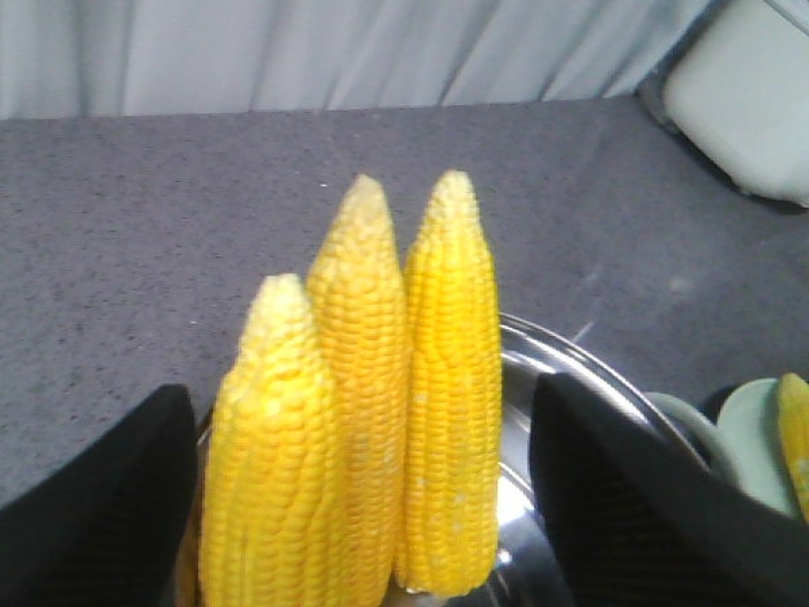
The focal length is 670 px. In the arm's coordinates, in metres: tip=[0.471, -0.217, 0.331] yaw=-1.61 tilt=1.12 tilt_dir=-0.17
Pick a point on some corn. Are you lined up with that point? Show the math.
Corn: pixel (274, 542)
Going straight down, the gripper lands at: (248, 598)
Error right in the picture ≈ 0.005 m
Error up in the picture ≈ 0.012 m
Picture right, in the arm's axes = (cos(yaw), sin(yaw)) = (cos(-1.61), sin(-1.61)) = (-0.039, -0.999)
Picture up, in the arm's axes = (-sin(yaw), cos(yaw)) = (0.999, -0.039)
Move = error right × picture right + error up × picture up = 0.005 × (-0.039, -0.999) + 0.012 × (0.999, -0.039) = (0.012, -0.005) m
Goal = tip + move = (0.471, -0.217) + (0.012, -0.005) = (0.483, -0.222) m
Distance to move = √(0.012² + (-0.005)²) = 0.013 m
Lined up (within 0.02 m)? 0.013 < 0.02, so yes
